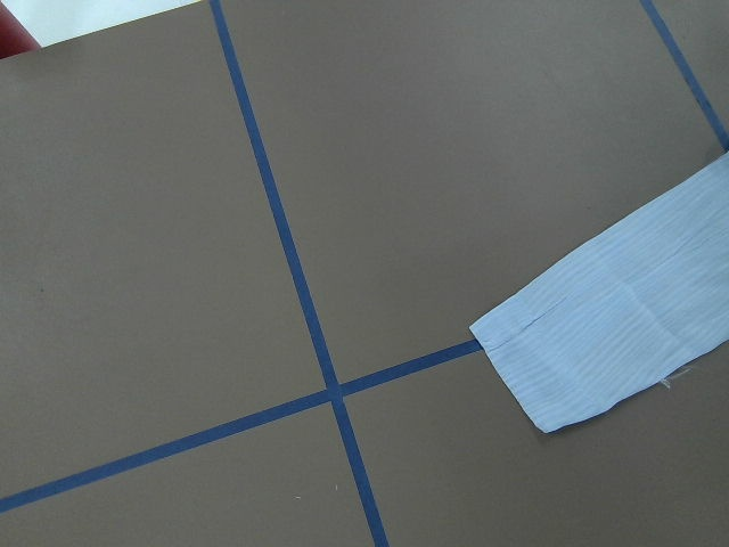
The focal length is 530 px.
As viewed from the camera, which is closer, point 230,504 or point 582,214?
point 230,504

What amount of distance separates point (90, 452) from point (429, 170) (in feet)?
1.184

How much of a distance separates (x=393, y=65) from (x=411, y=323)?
0.243 meters

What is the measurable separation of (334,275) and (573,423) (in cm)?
22.3

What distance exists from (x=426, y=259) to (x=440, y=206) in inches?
1.93

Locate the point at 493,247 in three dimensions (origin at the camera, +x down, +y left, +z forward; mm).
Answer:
(-24, -109, 449)

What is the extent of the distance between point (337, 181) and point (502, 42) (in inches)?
8.21

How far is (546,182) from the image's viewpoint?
1.517ft

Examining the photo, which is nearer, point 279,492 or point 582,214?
point 279,492

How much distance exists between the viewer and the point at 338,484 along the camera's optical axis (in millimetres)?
404

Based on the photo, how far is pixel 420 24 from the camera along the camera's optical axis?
0.505 metres

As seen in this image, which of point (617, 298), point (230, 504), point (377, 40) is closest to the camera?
point (230, 504)

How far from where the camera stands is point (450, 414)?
0.415 meters

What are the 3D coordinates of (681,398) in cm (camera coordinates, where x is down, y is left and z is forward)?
(9.6, -24.9, 41.5)

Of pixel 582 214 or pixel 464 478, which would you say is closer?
pixel 464 478

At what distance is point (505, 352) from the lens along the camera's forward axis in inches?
16.75

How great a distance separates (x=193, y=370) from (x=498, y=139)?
0.328 metres

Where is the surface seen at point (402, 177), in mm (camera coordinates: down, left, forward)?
(-88, -33, 466)

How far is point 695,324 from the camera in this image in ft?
1.406

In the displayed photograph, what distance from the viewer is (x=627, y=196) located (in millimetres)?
459

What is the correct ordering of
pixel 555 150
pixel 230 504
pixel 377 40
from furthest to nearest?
1. pixel 377 40
2. pixel 555 150
3. pixel 230 504

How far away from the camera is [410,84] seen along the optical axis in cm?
48.9

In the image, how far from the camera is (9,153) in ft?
1.568
